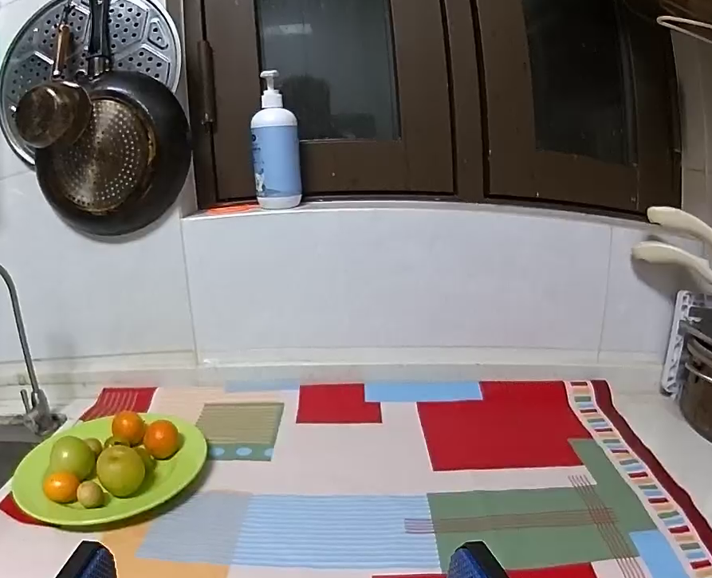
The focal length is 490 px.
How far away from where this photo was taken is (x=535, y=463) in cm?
48.5

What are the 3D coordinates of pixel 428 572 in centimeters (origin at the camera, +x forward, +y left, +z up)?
(33.1, -6.3, -21.3)

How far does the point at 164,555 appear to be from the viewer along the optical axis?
0.34 metres

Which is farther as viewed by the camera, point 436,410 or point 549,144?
point 549,144

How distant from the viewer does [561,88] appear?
2.174 ft

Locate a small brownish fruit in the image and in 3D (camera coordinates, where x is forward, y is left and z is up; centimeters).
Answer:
[92,494], at (37.8, 24.4, -18.3)

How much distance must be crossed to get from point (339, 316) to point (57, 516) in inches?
16.80

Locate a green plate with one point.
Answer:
(187,462)

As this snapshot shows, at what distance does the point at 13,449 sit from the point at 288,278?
45.4 cm

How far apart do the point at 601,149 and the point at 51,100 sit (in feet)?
2.47

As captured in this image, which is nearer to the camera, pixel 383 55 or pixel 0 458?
pixel 0 458

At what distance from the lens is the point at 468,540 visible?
1.214ft

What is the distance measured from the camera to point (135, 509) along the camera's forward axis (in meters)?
0.37

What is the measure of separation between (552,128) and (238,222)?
47.5cm

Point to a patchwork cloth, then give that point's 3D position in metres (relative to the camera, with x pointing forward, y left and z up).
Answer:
(331, 530), at (0.382, 0.018, -0.204)

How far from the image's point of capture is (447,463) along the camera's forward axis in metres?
0.49

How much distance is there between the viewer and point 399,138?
679mm

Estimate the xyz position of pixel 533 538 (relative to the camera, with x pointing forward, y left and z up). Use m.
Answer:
(0.368, -0.162, -0.204)

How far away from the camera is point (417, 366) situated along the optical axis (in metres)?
0.66

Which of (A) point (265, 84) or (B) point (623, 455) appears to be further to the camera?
(A) point (265, 84)
